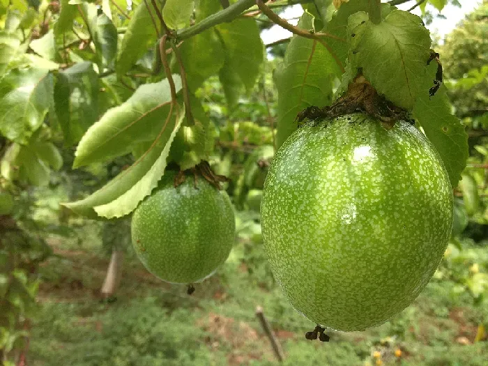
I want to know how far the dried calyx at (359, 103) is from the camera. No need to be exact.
24 centimeters

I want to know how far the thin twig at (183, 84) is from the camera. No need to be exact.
31 centimeters

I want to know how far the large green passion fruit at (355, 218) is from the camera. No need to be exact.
22 centimeters

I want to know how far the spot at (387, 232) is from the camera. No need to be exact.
22 centimeters

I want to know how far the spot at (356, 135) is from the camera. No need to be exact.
23 centimeters

